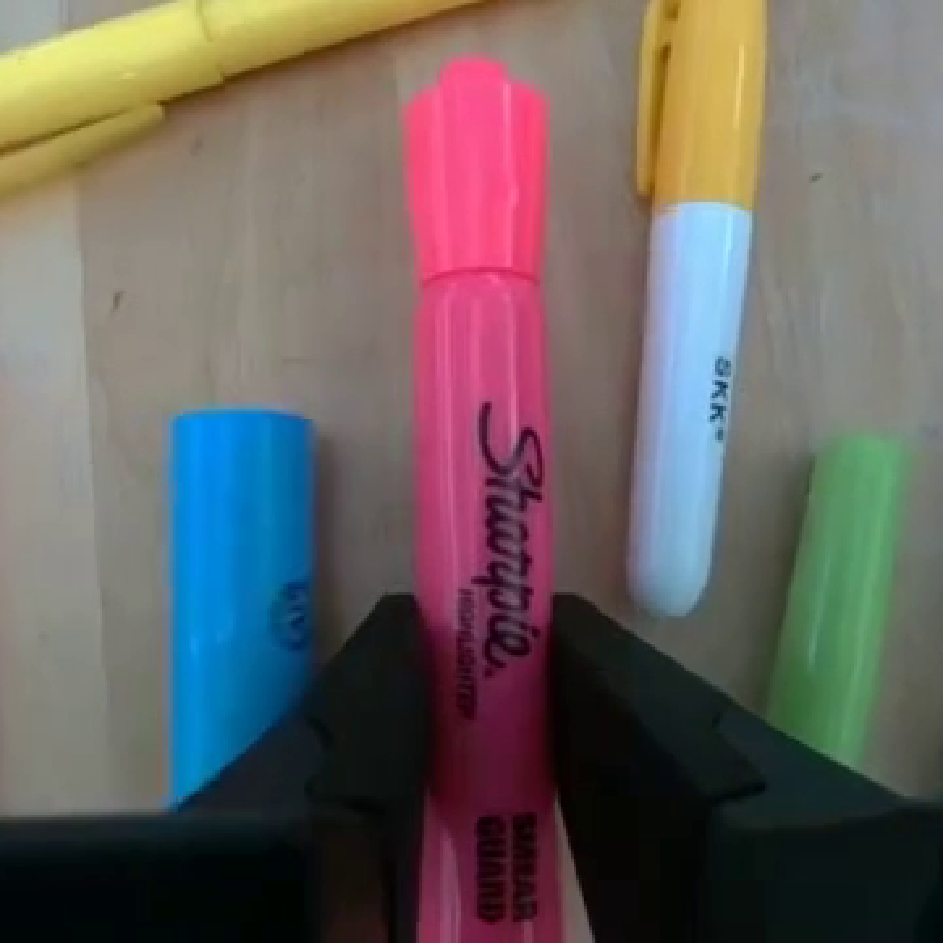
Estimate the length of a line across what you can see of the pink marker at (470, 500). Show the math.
Real size ≈ 1.5 cm
Endpoints: (418, 501), (552, 499)
Apparent size = √((552 − 418)² + (501 − 499)²) = 134 px
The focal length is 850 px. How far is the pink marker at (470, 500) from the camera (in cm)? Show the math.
Depth = focal length × real size / apparent size = 850 × 1.5 / 134 = 9.5 cm
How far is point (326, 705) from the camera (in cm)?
7.5
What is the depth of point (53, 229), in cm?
12.1
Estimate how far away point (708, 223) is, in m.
0.103
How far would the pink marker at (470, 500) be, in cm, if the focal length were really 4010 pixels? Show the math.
Depth = focal length × real size / apparent size = 4010 × 1.5 / 134 = 44.9 cm
